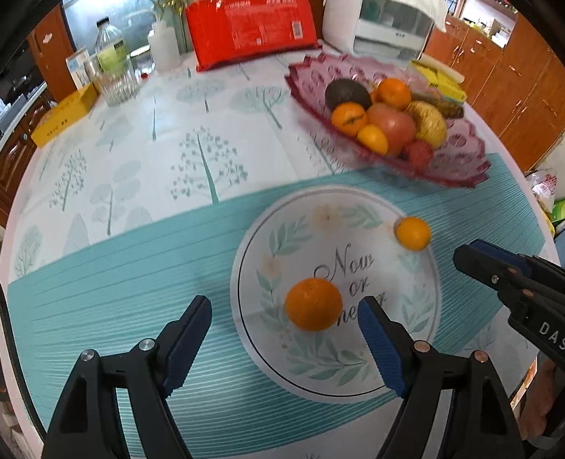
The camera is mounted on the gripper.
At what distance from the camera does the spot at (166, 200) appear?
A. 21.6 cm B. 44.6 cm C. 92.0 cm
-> A. 21.6 cm
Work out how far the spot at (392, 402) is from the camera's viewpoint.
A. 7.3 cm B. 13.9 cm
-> B. 13.9 cm
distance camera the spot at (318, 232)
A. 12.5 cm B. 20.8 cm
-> B. 20.8 cm
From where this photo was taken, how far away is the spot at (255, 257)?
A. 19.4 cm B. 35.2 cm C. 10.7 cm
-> A. 19.4 cm
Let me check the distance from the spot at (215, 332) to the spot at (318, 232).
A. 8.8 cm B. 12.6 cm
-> B. 12.6 cm
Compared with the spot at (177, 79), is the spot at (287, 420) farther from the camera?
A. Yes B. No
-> B. No
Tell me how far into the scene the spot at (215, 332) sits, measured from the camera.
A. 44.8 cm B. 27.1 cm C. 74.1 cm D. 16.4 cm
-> D. 16.4 cm
